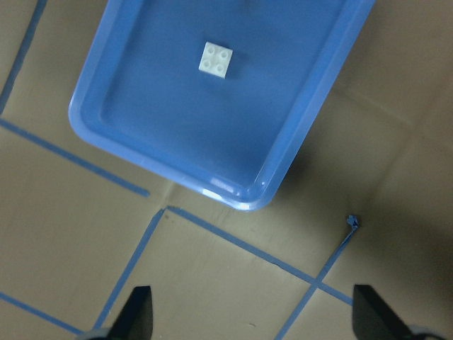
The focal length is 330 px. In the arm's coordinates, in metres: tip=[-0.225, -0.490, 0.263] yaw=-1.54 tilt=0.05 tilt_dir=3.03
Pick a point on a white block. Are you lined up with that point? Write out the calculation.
White block: at (216, 57)
Where the gripper would land: (240, 181)
Gap right in the picture ~ -0.026 m
Gap up in the picture ~ 0.152 m
Picture right, in the arm's axes = (cos(yaw), sin(yaw)) = (cos(-1.54), sin(-1.54)) = (0.031, -1.000)
Picture up, in the arm's axes = (-sin(yaw), cos(yaw)) = (1.000, 0.031)
Move = gap right * picture right + gap up * picture up = -0.026 * (0.031, -1.000) + 0.152 * (1.000, 0.031) = (0.151, 0.031) m
New position = tip + move = (-0.225, -0.490) + (0.151, 0.031) = (-0.074, -0.459) m
Distance to move = sqrt(0.151**2 + 0.031**2) = 0.154 m
Lined up (within 0.02 m)? 0.154 >= 0.02, so no
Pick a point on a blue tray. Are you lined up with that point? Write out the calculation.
Blue tray: at (225, 137)
Where the gripper would land: (240, 181)
Gap right in the picture ~ -0.018 m
Gap up in the picture ~ 0.058 m
Picture right, in the arm's axes = (cos(yaw), sin(yaw)) = (cos(-1.54), sin(-1.54)) = (0.031, -1.000)
Picture up, in the arm's axes = (-sin(yaw), cos(yaw)) = (1.000, 0.031)
Move = gap right * picture right + gap up * picture up = -0.018 * (0.031, -1.000) + 0.058 * (1.000, 0.031) = (0.057, 0.020) m
New position = tip + move = (-0.225, -0.490) + (0.057, 0.020) = (-0.168, -0.470) m
Distance to move = sqrt(0.057**2 + 0.020**2) = 0.060 m
Lined up (within 0.02 m)? 0.060 >= 0.02, so no
